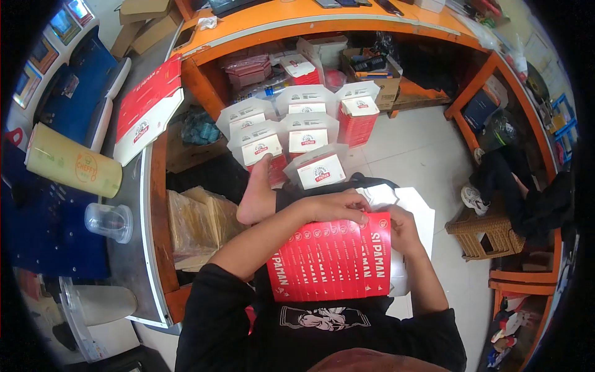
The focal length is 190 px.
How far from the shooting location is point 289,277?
0.388 metres

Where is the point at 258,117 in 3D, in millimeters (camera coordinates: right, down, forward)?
(-163, -316, 856)

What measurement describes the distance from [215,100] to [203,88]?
8.9cm

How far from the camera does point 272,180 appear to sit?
44.04 inches

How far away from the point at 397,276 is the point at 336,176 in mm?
461

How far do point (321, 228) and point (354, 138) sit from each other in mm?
794

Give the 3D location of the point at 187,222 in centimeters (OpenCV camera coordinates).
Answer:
(-29.1, 10.3, 46.2)

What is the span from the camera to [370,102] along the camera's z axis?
2.769ft

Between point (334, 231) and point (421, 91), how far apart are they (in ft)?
4.347

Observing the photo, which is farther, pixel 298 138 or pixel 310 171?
pixel 298 138

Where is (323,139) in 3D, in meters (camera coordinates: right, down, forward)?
(0.132, -0.200, 0.829)

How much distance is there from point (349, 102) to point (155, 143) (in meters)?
0.834

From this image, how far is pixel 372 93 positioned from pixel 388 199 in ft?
2.215

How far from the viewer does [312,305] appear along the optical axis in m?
0.351

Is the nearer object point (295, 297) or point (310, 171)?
point (295, 297)

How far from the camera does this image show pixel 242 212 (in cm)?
54.7

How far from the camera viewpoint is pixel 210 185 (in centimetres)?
113.4

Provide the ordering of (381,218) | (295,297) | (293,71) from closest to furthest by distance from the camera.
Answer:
1. (381,218)
2. (295,297)
3. (293,71)

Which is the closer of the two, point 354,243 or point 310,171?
point 354,243

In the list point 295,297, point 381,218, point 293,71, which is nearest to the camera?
point 381,218

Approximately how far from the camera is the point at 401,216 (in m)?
0.345

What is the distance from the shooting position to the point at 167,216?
396mm

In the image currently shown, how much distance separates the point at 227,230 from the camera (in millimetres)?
651
